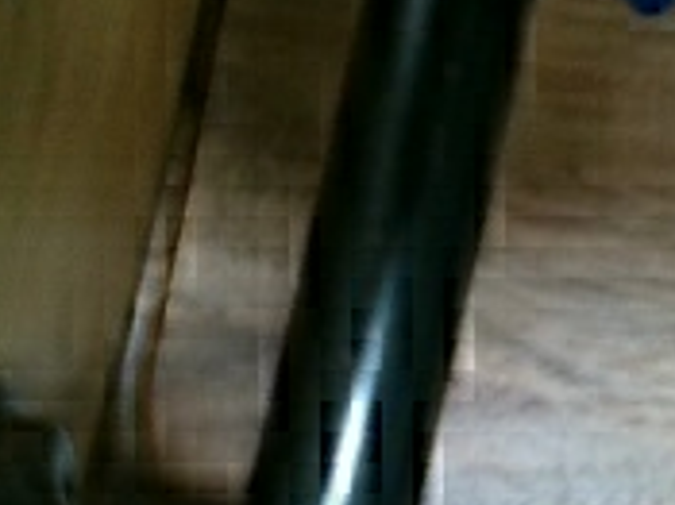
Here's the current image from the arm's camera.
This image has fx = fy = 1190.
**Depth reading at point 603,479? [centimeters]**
It's 20.4 centimeters away.

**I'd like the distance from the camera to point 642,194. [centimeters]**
Point 642,194 sits about 20.9 centimeters away.

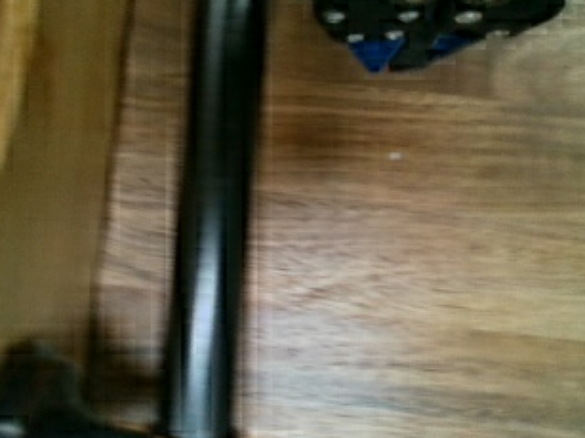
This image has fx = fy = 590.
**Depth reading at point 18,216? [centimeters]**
It's 14.8 centimeters away.

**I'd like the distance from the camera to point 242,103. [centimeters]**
Point 242,103 sits about 15.5 centimeters away.

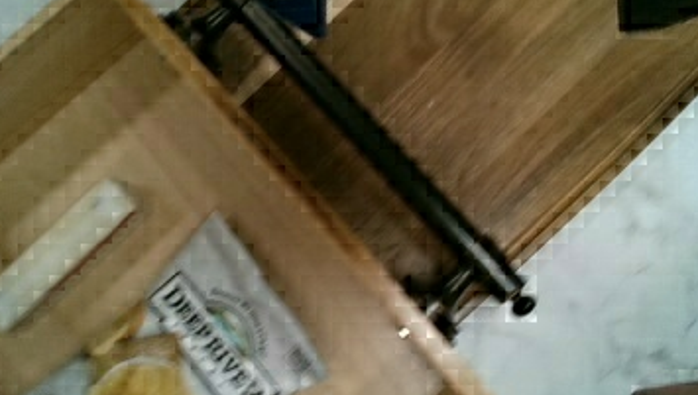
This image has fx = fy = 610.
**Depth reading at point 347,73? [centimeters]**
It's 44.6 centimeters away.

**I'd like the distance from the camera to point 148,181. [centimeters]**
Point 148,181 sits about 43.0 centimeters away.

